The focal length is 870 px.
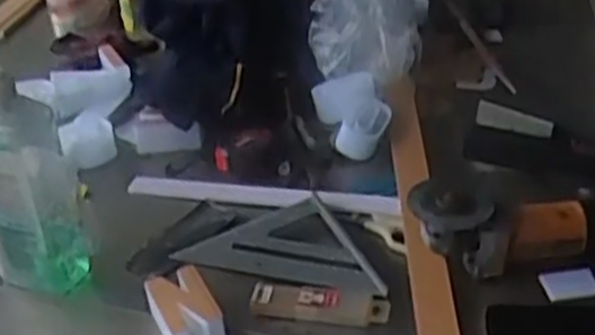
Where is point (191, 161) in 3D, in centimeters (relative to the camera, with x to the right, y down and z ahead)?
(-14.1, -0.7, 116.3)

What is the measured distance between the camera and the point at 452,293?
86.0cm

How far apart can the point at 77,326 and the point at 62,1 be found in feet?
3.029

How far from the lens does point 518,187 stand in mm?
1038

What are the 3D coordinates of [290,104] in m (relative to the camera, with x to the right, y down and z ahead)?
(-0.010, -0.089, 1.228)

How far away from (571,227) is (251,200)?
37.6cm

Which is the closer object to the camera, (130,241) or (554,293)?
(554,293)

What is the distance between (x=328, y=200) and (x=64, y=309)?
31.7 cm

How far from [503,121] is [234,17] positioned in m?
0.477

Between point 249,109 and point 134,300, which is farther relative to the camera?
point 249,109

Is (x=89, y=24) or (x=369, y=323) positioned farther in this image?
(x=89, y=24)

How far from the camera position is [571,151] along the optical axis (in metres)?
1.015

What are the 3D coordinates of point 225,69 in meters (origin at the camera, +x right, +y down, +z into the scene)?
(-0.099, -0.136, 1.218)

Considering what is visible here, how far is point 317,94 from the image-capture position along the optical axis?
4.028 feet

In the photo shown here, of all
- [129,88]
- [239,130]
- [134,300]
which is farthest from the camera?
[129,88]

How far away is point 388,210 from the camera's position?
99.6cm

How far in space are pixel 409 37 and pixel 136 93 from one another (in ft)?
1.371

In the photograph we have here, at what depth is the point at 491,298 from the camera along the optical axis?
864mm

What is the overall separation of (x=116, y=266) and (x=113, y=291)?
0.127 feet

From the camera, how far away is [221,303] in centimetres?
89.1

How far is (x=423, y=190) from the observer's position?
901 millimetres

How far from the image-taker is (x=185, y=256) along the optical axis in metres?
0.993

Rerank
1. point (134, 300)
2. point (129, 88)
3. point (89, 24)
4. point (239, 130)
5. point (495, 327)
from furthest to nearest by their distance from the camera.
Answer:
point (89, 24), point (129, 88), point (239, 130), point (134, 300), point (495, 327)
